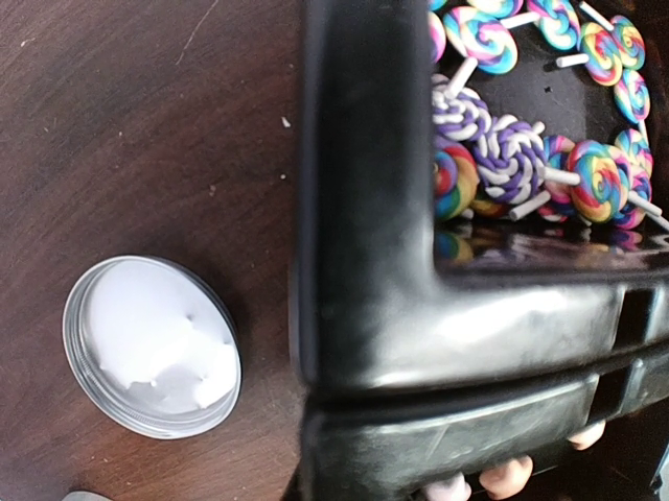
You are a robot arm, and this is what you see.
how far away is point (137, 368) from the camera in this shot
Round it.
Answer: 6 in.
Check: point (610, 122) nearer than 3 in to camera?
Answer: No.
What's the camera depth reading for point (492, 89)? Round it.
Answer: 4 in.
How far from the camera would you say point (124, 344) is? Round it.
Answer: 5 in.
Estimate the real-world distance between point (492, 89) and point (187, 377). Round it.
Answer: 7 in.
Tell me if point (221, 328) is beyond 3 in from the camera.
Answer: Yes.
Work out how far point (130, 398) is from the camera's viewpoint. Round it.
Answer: 6 in.
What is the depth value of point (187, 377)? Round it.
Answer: 6 in.
